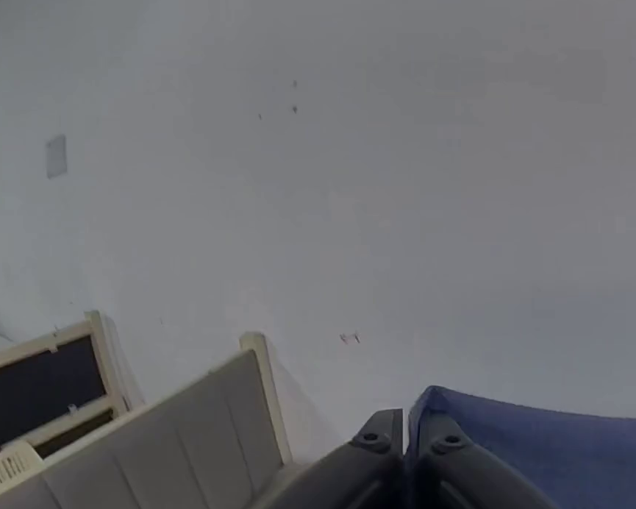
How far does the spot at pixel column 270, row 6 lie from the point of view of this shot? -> 0.92 m
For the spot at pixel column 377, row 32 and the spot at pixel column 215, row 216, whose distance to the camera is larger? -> The spot at pixel column 215, row 216
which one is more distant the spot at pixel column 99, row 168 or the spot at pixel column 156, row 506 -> The spot at pixel column 99, row 168
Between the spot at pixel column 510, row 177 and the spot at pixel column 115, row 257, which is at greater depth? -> The spot at pixel column 115, row 257
